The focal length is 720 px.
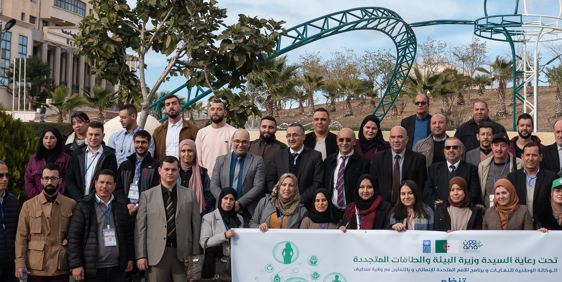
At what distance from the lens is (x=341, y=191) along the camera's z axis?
26.6ft

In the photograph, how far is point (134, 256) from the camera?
775cm

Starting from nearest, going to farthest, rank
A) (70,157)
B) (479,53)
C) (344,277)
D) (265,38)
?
(344,277) → (70,157) → (265,38) → (479,53)

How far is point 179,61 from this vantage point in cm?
1498

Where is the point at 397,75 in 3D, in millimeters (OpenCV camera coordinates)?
(4439, -2497, 26883)

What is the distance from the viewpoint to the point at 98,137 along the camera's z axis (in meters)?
8.66

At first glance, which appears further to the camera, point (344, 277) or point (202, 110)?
point (202, 110)

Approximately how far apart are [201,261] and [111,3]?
8.36 m

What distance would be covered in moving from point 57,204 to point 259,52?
25.2 feet

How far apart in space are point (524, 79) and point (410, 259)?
1824 centimetres

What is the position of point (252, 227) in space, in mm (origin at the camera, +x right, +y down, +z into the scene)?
(-263, 898, 7750)

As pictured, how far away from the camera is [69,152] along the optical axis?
29.4ft

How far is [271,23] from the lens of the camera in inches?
591

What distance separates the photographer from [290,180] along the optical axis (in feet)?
24.2

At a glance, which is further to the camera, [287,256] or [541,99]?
[541,99]

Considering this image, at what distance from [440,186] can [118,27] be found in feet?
29.8

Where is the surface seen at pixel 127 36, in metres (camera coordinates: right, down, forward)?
(-2.94, -2.09, 14.82)

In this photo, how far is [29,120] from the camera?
54236mm

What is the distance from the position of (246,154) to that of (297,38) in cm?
1583

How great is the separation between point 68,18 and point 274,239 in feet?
261

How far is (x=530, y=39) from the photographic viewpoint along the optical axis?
73.7 ft

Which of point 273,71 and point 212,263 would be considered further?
point 273,71

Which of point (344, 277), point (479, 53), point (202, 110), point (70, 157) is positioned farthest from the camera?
point (479, 53)
